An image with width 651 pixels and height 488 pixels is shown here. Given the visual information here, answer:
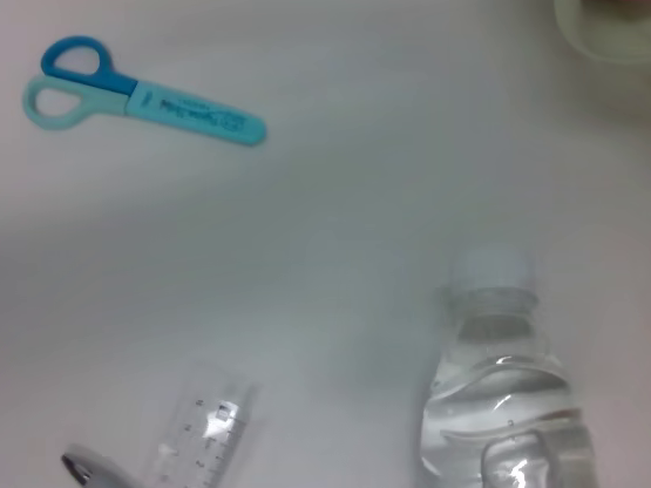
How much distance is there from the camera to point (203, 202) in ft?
1.07

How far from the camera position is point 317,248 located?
315mm

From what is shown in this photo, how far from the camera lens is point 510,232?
12.26 inches

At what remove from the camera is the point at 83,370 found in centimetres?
30.2

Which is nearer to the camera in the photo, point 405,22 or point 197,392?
point 197,392

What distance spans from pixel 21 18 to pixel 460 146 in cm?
23.7

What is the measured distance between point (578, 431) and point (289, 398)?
4.48 inches

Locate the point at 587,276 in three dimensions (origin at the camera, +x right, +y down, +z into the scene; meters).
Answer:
(0.111, 0.014, 0.302)

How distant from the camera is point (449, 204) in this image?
1.043 feet

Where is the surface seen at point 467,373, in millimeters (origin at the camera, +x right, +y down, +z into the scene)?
(57, 52, 287)

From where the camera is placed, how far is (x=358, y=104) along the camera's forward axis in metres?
0.34

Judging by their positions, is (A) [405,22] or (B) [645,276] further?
(A) [405,22]

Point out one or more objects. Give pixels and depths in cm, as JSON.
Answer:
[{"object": "ruler", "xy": [199, 444], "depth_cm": 28.4}, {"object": "scissors", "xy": [141, 97], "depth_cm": 34.1}, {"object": "bottle", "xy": [503, 420], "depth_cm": 26.9}]

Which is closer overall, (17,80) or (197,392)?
(197,392)

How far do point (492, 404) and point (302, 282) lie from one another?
9.4 cm

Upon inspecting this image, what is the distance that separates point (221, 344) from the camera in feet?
0.99

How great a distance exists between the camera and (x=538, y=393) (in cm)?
28.2
